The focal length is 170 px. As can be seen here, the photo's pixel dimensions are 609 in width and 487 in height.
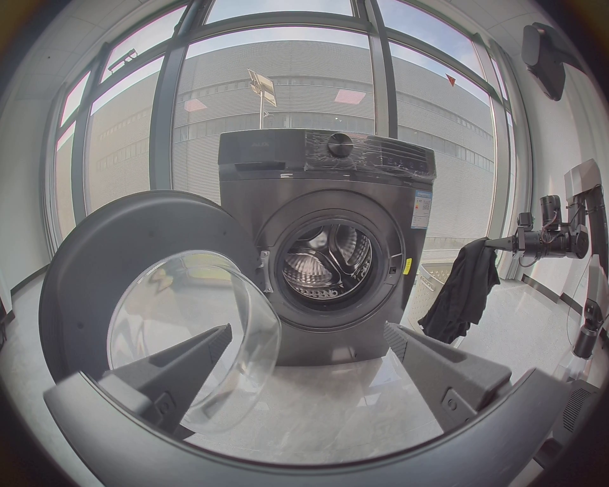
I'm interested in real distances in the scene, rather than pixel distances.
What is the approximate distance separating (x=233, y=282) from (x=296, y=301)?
10.82 inches

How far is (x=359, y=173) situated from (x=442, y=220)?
129.1 centimetres

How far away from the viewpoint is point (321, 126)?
35.42 inches

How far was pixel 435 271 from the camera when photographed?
2.619ft

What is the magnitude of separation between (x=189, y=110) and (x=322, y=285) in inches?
56.11

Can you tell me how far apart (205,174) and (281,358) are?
115.8 centimetres

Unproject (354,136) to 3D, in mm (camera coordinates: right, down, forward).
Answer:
(125, -264, 351)

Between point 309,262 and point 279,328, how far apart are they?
42.6cm

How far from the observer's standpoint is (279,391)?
0.50 metres

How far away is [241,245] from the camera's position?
12.76 inches

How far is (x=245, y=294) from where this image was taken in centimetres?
29.2

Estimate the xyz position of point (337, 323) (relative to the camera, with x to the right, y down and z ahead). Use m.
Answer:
(0.114, 0.276, 0.527)

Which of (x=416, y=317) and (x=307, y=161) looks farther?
(x=416, y=317)

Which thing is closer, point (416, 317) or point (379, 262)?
point (379, 262)

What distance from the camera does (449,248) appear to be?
1.22 meters

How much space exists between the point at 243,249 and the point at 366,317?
1.511 feet

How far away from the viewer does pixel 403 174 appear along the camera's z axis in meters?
0.37

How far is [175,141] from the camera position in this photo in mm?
872

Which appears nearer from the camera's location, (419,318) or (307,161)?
(307,161)

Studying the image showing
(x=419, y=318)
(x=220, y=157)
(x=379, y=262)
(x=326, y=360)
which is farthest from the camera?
(x=419, y=318)

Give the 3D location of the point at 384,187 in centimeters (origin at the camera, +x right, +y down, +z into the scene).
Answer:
(20.9, -14.5, 38.7)

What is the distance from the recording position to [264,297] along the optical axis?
0.30 m

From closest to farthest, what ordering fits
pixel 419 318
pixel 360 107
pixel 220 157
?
1. pixel 220 157
2. pixel 419 318
3. pixel 360 107
